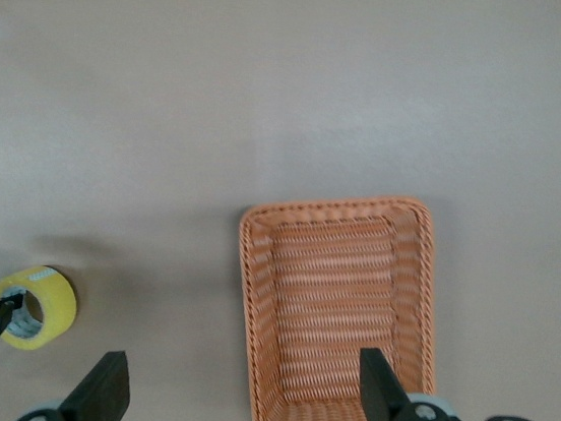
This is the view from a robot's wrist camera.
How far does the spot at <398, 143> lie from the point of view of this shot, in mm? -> I'd say 546 mm.
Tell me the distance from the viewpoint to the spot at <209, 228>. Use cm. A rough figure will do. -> The spot at <209, 228> sits about 57 cm away.
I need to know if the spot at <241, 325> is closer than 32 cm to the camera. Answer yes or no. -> No
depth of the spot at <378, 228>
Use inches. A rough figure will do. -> I'd estimate 22 in.
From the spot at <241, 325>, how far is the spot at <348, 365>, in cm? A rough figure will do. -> Estimated: 17 cm.
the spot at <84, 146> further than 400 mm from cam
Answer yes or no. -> Yes
